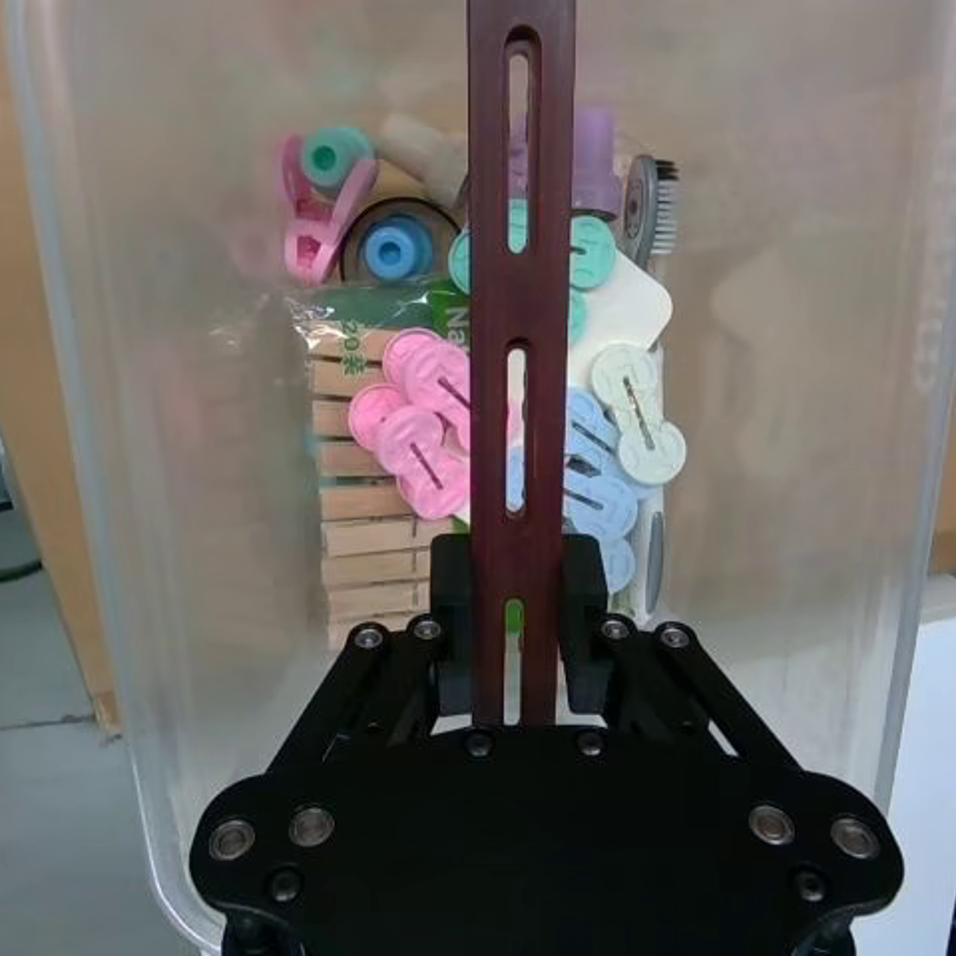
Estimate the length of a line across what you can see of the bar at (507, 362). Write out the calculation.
True size ~ 1.9 cm
Edge pixels: (471, 362), (566, 362)
Size in pixels = 566 - 471 = 95 px
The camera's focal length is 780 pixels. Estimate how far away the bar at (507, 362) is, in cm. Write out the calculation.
Depth = focal length * true size / size in pixels = 780 * 1.9 / 95 = 15.6 cm
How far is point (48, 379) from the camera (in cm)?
35.5
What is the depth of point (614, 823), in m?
0.109
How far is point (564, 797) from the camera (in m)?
0.113
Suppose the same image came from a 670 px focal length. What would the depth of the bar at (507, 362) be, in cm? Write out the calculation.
Depth = focal length * true size / size in pixels = 670 * 1.9 / 95 = 13.4 cm
